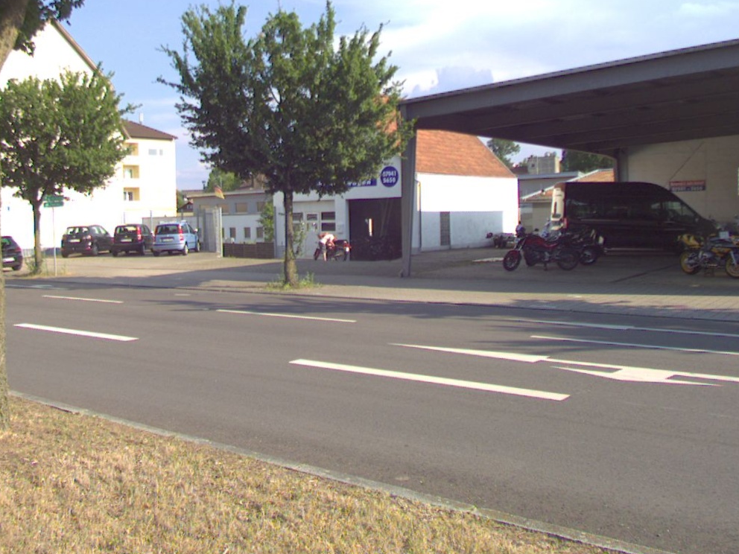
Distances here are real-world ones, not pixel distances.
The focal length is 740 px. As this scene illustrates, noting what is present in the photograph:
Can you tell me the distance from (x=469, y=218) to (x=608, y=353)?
27.7m

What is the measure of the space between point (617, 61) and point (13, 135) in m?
21.1

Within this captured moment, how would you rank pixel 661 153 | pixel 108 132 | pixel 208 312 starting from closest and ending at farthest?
pixel 208 312 < pixel 108 132 < pixel 661 153

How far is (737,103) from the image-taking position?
78.2 feet

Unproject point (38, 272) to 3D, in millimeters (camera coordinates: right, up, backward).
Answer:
(-11975, 97, -25596)

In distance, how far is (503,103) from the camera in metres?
19.3

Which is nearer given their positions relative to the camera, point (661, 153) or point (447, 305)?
point (447, 305)

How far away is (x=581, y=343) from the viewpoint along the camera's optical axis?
33.6ft

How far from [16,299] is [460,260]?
16.7 metres

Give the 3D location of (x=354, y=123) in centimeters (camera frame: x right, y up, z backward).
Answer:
(-39, 365, -1803)

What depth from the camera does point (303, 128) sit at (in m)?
17.9

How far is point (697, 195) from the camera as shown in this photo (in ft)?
118

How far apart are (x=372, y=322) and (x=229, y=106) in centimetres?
858

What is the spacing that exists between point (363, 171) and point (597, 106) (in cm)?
773

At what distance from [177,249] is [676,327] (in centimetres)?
2497

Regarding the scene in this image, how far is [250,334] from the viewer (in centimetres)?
1093

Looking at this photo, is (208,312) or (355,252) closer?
(208,312)

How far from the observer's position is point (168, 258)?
110 ft

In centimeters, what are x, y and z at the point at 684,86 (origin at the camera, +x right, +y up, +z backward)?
(824, 494, -2084)

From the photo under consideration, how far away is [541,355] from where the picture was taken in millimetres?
9223

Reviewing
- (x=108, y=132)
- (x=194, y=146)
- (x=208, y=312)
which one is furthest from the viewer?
(x=108, y=132)

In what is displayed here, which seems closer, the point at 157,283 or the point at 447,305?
the point at 447,305

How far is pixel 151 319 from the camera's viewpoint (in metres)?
12.9
